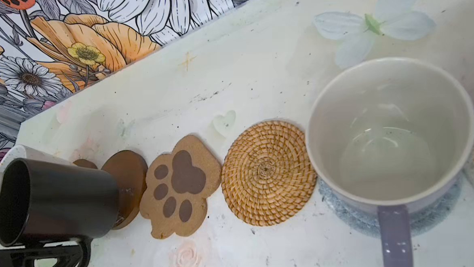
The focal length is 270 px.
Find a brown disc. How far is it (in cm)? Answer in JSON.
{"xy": [269, 175], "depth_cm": 28.2}
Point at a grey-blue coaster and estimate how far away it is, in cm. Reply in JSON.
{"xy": [431, 215], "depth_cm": 20.3}
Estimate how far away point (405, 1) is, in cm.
27.3
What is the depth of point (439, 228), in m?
0.20
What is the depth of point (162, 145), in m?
0.39
